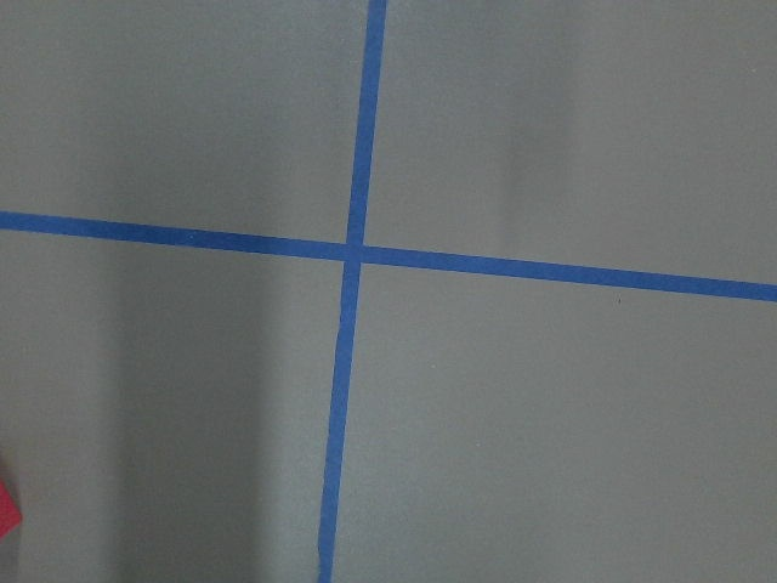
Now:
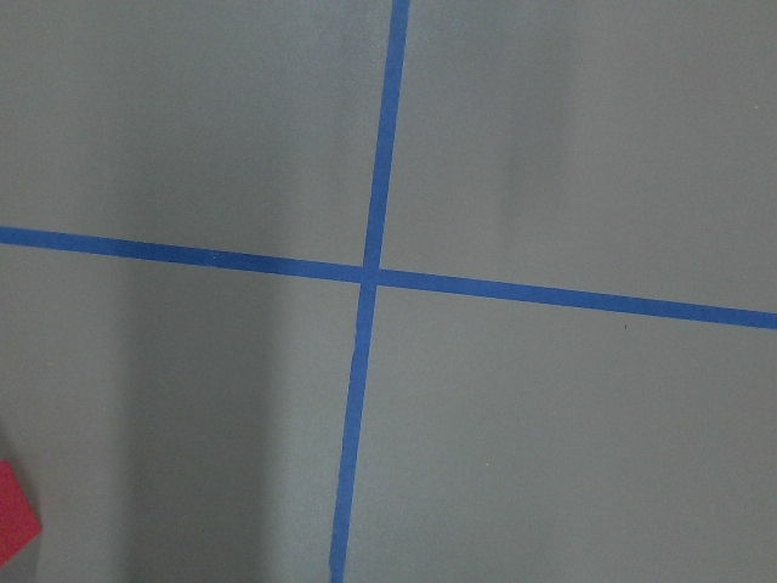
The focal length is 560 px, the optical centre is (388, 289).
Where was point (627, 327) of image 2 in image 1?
[620, 302]
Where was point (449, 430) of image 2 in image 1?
[439, 411]
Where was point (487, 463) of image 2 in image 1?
[478, 444]
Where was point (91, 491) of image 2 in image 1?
[76, 476]
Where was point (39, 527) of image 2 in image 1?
[24, 514]
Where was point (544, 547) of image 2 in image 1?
[539, 530]
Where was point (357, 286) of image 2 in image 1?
[341, 263]
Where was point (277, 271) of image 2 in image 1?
[258, 250]
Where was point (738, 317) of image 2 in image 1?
[737, 290]
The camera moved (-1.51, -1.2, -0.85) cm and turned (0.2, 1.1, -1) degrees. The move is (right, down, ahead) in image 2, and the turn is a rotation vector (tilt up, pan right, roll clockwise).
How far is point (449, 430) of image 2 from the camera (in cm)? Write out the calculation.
Same point in image 1: (439, 411)
Lens distortion: small
Without the rotation = (439, 411) rotated by (-0.2, -1.1, 1) degrees = (426, 414)
Parallax in x = 426 - 449 = -23 px
Pixels from centre = 426 - 388 = 38 px
Depth = (focal length * move right - pixels from centre * move ahead) / parallax = (560 * (-1.51) - 38 * (-0.85)) / (-23) = (-845.6 - (-32.3)) / (-23) = -813.3 / (-23) = 35.4 cm
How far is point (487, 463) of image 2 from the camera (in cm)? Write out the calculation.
Same point in image 1: (478, 444)
Lens distortion: small
Without the rotation = (478, 444) rotated by (-0.2, -1.1, 1) degrees = (464, 447)
Parallax in x = 464 - 487 = -23 px
Pixels from centre = 464 - 388 = 76 px
Depth = (focal length * move right - pixels from centre * move ahead) / parallax = (560 * (-1.51) - 76 * (-0.85)) / (-23) = (-845.6 - (-64.6)) / (-23) = -781 / (-23) = 34.0 cm
